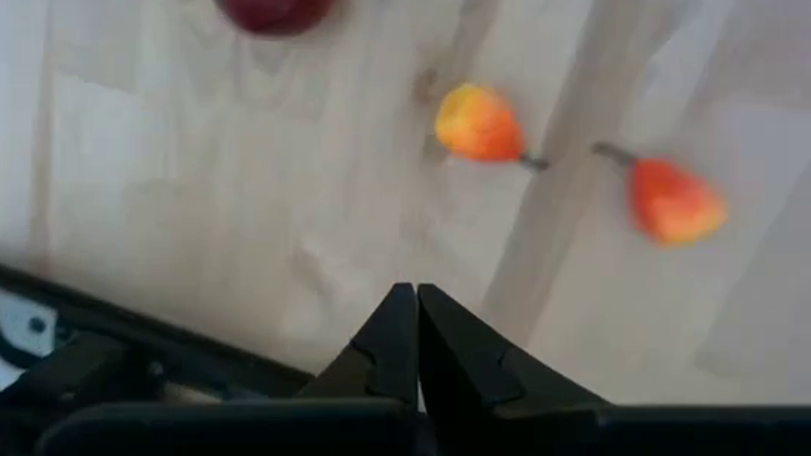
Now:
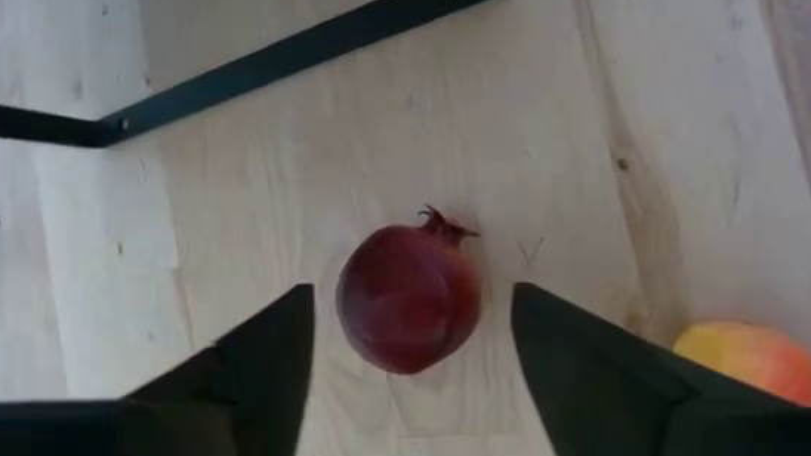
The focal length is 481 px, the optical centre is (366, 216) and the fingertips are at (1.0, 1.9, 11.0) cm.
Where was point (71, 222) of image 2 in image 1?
out of view
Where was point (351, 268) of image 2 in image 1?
out of view
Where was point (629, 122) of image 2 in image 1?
out of view
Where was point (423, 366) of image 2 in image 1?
[265, 31]
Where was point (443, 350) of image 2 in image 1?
[285, 24]
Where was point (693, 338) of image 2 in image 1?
[454, 93]
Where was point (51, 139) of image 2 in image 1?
out of view
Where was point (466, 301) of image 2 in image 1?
out of view
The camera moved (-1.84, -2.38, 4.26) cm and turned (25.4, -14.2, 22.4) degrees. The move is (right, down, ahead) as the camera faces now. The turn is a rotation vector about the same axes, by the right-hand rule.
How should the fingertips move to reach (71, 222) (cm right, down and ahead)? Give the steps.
Same point in image 1: out of view, so can't triangulate
Depth by eye ≈ 26.3 cm
Right of the camera ≈ -16.3 cm
Down from the camera ≈ 0.4 cm
Offset = (right, down, depth) - fingertips = (-16.3, 0.4, 26.3) - (1.0, 1.9, 11.0) = (-17.3, -1.5, 15.3) cm
If I closed now, would that point be between the fingertips? no
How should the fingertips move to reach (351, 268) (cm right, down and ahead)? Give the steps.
Same point in image 1: out of view, so can't triangulate
Depth by eye ≈ 16.3 cm
Right of the camera = (x - centre x) * depth / focal length = (351 - 366) * 16.3 / 481 = -0.5 cm
Down from the camera = (y - centre y) * depth / focal length = (268 - 216) * 16.3 / 481 = 1.8 cm
Offset = (right, down, depth) - fingertips = (-0.5, 1.8, 16.3) - (1.0, 1.9, 11.0) = (-1.5, -0.1, 5.3) cm
If I closed now, would that point be between the fingertips? no
